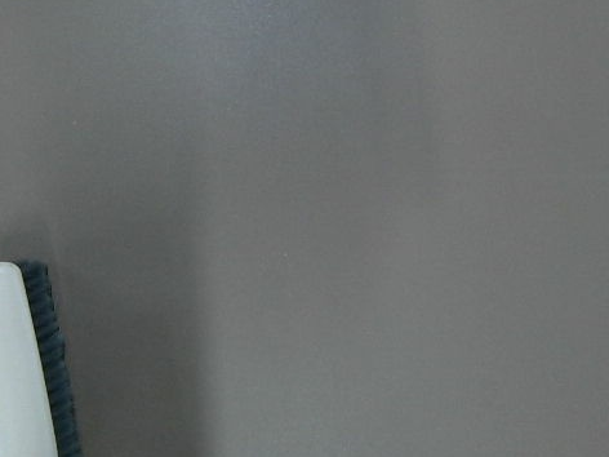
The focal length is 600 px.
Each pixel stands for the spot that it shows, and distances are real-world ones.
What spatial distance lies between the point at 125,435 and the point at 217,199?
0.566 feet

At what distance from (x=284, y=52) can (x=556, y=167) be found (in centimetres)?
20.3

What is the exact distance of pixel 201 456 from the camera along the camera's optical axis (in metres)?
0.397

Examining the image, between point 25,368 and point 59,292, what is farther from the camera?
point 59,292

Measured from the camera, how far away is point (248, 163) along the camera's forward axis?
41.3 centimetres

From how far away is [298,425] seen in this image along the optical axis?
40.0cm

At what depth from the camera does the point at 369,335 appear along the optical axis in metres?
0.405

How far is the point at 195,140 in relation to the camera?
16.30 inches

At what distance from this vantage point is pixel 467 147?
1.365ft

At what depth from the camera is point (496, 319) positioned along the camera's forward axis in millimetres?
407

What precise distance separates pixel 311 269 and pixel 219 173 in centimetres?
9.2

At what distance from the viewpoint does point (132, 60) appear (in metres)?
0.418

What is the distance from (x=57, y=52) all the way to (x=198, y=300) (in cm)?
20.2

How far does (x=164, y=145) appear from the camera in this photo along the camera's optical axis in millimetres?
413

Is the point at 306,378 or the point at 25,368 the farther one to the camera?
the point at 306,378

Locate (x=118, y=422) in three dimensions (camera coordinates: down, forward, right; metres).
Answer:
(0.132, 0.398, -0.127)

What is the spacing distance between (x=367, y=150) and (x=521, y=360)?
0.578ft

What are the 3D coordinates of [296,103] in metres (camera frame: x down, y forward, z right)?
(-0.087, 0.417, -0.006)

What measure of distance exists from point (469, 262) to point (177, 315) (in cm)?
20.2

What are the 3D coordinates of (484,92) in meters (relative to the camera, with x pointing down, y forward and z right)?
(-0.094, 0.419, 0.124)

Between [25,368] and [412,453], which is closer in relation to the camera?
[25,368]
